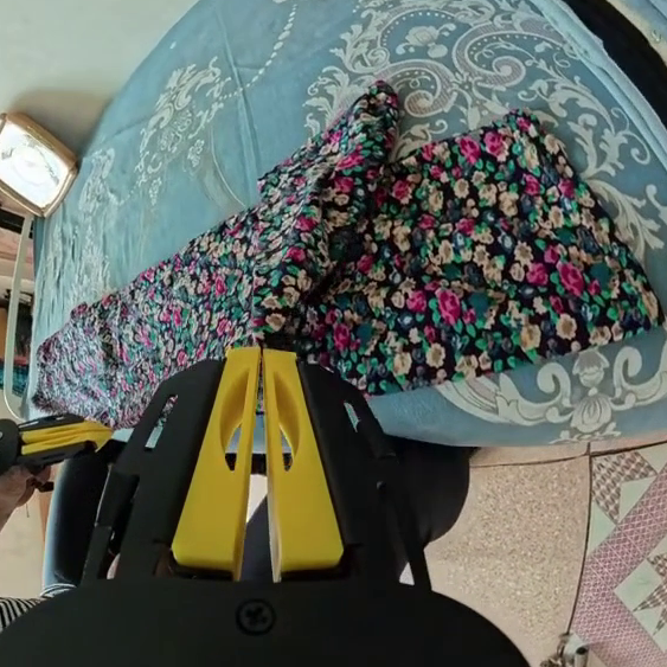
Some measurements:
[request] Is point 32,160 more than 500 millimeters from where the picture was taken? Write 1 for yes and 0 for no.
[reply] 1
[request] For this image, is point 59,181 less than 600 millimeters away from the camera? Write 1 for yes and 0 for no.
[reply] 0
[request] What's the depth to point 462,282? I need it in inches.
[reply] Relative to the camera, point 462,282 sits at a depth of 10.7 inches.
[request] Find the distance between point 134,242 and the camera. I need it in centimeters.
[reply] Point 134,242 has a depth from the camera of 63.0 centimeters.
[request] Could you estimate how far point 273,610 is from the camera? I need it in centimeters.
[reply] The range from the camera to point 273,610 is 4.2 centimeters.
